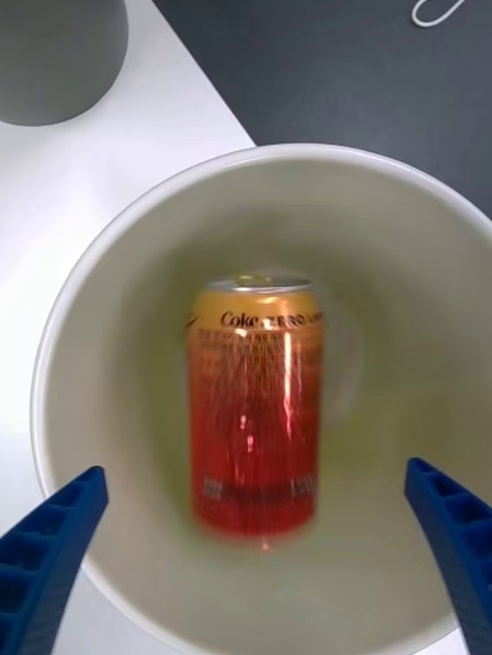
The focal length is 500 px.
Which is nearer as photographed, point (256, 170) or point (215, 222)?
point (256, 170)

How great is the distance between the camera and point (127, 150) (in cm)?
42.1

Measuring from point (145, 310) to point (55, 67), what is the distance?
199 mm

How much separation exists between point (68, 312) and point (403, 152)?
344 millimetres

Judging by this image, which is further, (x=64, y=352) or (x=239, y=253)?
(x=239, y=253)

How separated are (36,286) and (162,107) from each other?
7.24 inches

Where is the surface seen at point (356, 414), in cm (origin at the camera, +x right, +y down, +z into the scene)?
(8.1, 6.4, 36.4)

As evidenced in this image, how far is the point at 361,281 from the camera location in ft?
1.01

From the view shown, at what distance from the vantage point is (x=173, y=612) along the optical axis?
20.2 centimetres

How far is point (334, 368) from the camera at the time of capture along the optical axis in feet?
1.25

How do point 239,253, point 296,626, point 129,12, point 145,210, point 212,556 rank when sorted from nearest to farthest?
point 145,210
point 296,626
point 212,556
point 239,253
point 129,12

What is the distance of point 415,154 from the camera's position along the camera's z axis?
0.43 m

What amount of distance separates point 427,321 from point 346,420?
4.93 inches

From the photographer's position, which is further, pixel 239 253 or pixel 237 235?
pixel 239 253

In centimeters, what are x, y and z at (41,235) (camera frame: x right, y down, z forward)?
(-17.2, -7.8, 42.4)

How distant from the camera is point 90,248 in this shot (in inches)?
7.27

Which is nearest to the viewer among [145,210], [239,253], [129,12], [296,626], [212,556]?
[145,210]

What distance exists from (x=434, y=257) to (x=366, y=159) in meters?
0.07

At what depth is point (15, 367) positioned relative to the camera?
426 millimetres

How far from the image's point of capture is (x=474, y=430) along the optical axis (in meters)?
0.24

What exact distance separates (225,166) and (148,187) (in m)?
0.26

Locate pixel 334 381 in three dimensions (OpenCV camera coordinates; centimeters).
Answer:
(6.8, 4.2, 38.3)

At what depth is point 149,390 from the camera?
30.0 cm
